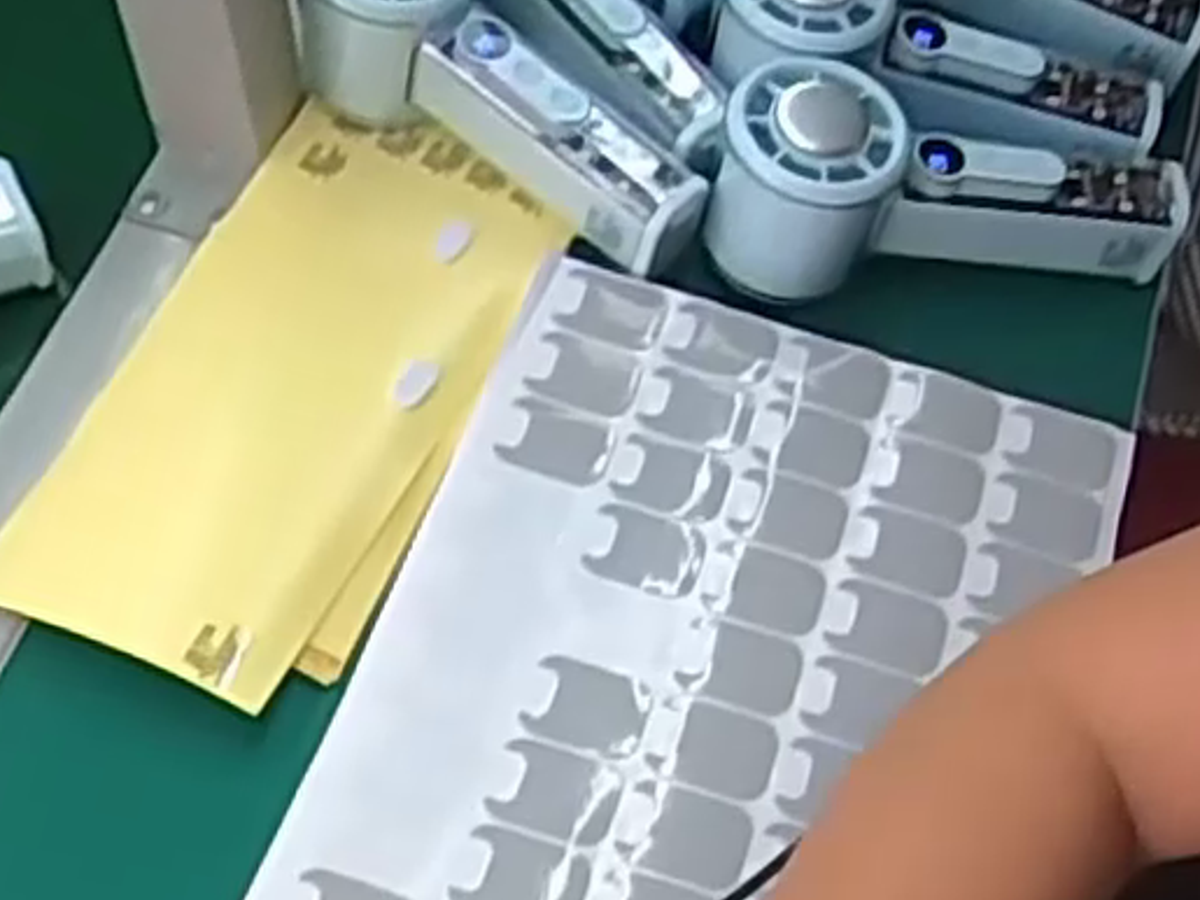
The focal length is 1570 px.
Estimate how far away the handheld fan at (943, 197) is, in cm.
52.0
